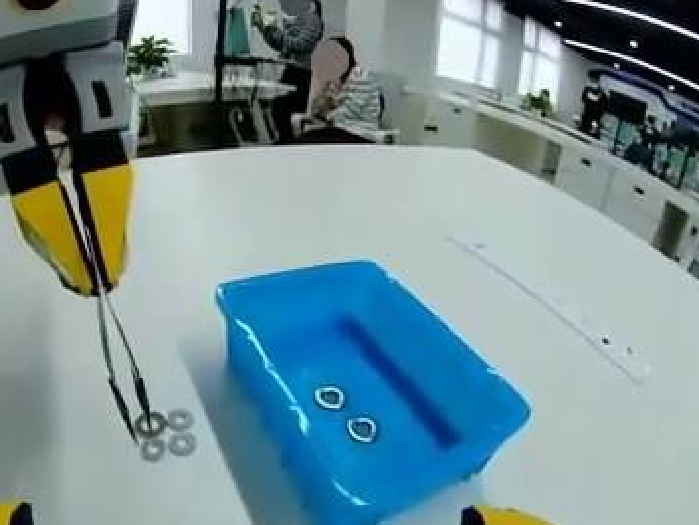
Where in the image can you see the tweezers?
(119, 401)

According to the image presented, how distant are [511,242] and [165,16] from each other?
413.5 cm

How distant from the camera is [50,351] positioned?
0.238 m

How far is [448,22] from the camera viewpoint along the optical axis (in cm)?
455.7

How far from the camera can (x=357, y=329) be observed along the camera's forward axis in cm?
31.6

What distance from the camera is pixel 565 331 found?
1.250 ft

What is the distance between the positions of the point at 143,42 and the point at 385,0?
2.299m

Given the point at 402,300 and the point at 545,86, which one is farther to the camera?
the point at 545,86

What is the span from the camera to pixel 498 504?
20.2cm

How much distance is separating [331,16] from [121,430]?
485.0 cm

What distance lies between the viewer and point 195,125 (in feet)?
8.549

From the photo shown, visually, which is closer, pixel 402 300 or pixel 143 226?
pixel 402 300

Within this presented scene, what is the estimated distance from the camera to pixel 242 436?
21.6cm

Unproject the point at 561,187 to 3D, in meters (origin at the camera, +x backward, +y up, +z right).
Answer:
(-2.373, 0.502, 1.349)

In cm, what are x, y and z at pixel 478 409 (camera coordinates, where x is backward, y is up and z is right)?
(-22.6, -8.1, 7.8)

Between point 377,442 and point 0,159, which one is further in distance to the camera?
point 377,442

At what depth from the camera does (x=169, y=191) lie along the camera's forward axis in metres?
0.540

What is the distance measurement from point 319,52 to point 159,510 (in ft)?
8.142
